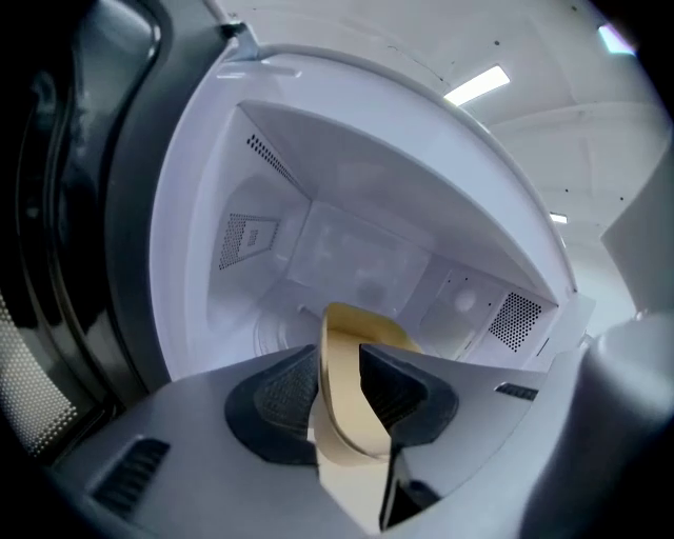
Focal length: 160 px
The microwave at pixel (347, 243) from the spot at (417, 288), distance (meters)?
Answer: ~0.181 metres
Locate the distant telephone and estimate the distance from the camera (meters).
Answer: I don't see the distant telephone anywhere in the frame.
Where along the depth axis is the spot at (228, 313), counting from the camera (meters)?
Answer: 0.141 metres or so.
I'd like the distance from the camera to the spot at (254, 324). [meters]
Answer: It's roughly 0.170 metres from the lens.
